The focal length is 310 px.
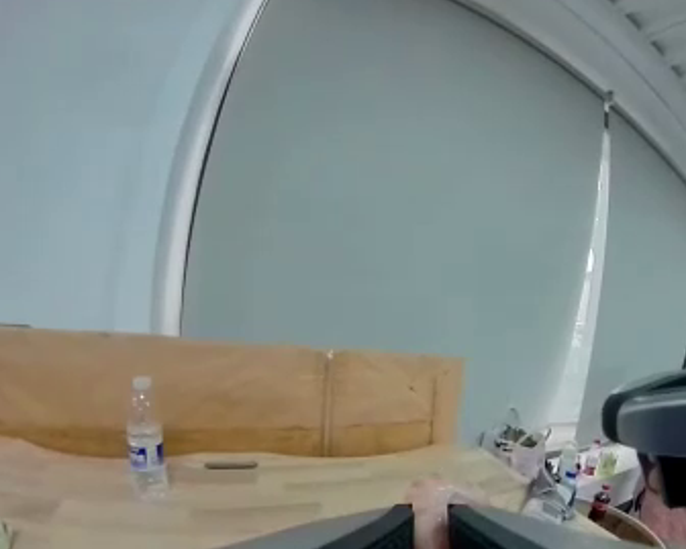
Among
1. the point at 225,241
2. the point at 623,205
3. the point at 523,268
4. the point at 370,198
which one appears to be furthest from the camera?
the point at 623,205

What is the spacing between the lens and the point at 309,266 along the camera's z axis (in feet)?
3.494

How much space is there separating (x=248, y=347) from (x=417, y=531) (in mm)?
748

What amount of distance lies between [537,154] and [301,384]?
144.9 centimetres

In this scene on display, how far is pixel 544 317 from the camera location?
127.6cm

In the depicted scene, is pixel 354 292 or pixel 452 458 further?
pixel 354 292

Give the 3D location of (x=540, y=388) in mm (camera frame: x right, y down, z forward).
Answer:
(985, 553, 1262)

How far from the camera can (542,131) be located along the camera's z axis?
1.316m

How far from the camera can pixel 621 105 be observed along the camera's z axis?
1.407m

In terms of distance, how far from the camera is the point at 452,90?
4.002 feet

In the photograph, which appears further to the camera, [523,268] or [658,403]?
[523,268]

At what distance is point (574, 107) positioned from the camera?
54.16 inches

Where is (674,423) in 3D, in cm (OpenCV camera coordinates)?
(12.9, 5.2, 6.6)

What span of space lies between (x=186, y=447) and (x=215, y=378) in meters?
0.196

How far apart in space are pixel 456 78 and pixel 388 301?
100.1 cm

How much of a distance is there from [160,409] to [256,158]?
0.780 metres

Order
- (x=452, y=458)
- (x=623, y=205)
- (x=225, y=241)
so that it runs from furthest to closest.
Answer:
(x=623, y=205) > (x=225, y=241) > (x=452, y=458)

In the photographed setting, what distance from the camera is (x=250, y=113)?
41.44 inches

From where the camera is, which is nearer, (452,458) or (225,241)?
(452,458)

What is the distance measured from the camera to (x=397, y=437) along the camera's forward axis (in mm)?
815

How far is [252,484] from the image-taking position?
57.4 centimetres

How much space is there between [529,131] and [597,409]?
163.6cm

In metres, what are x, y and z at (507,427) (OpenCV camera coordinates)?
(0.770, 0.724, 1.201)
